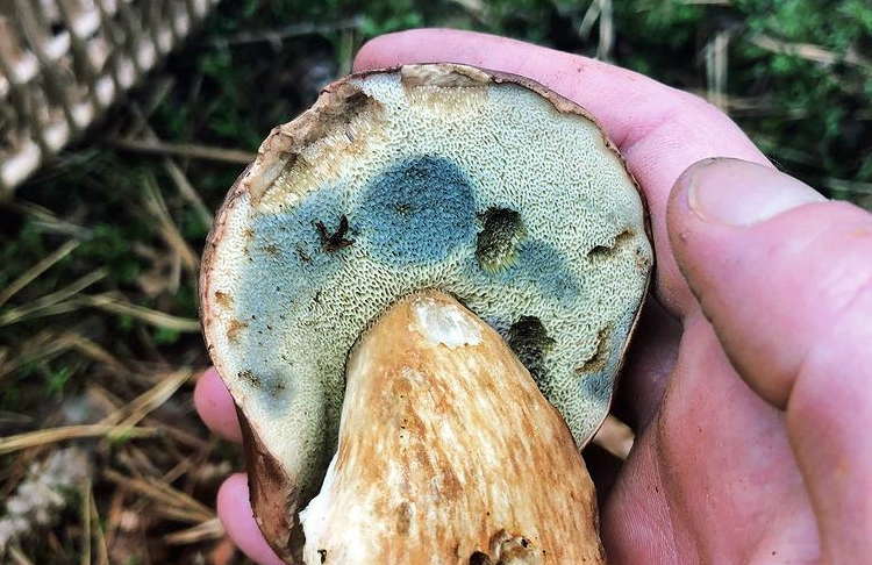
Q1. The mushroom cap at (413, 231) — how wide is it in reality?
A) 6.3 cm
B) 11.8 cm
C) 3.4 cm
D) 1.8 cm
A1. A

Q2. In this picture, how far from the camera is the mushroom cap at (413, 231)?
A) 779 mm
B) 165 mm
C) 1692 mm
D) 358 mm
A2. B

